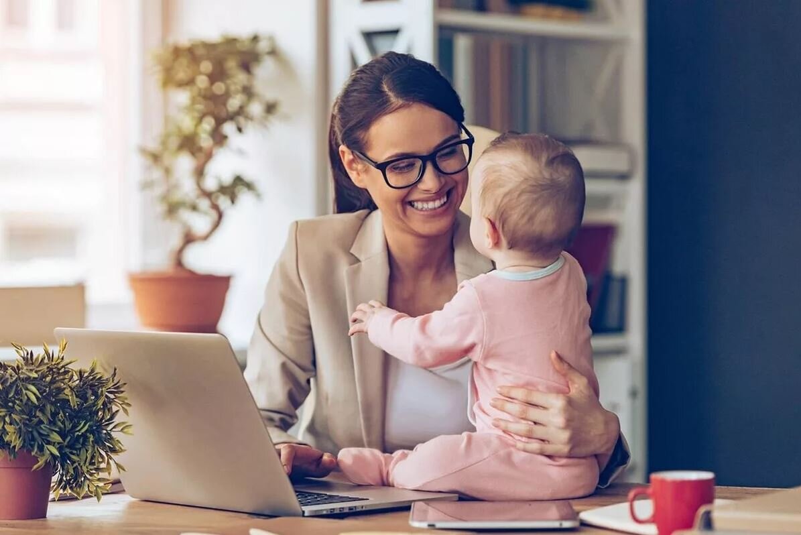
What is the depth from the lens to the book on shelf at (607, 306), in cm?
487.3
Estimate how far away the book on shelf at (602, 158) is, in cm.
473.7
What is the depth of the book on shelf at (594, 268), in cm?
478.7
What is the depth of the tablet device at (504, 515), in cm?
261.9
